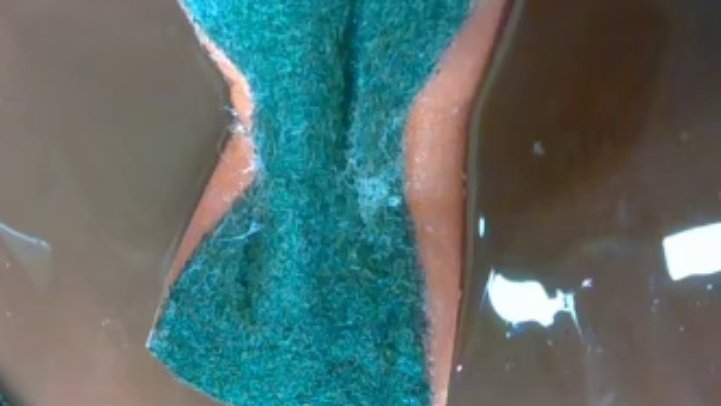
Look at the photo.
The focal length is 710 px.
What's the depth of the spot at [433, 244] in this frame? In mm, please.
Depth: 106 mm.
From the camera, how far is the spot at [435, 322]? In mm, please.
109 mm or so.
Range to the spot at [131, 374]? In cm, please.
Its depth is about 15.5 cm.
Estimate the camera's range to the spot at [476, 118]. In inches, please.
It's roughly 4.7 in from the lens.
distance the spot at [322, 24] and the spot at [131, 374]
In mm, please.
Approximately 105 mm.
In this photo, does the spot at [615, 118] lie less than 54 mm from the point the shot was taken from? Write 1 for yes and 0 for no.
0
